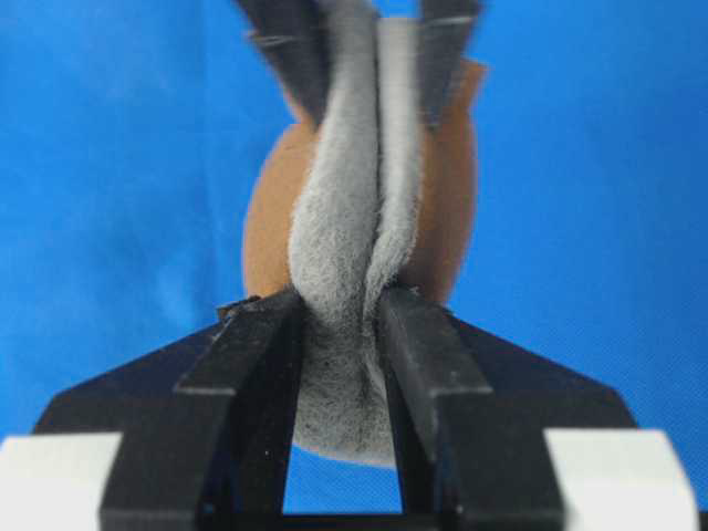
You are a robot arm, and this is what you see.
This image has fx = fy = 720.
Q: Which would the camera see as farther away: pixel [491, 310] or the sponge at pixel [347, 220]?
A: pixel [491, 310]
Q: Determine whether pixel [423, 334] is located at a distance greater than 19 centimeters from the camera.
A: no
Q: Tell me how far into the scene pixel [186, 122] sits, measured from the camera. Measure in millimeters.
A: 338 millimeters
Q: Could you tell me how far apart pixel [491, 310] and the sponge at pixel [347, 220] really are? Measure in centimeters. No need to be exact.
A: 16 centimeters
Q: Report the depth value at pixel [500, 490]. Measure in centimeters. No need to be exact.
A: 7 centimeters
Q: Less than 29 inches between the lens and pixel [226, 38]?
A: yes
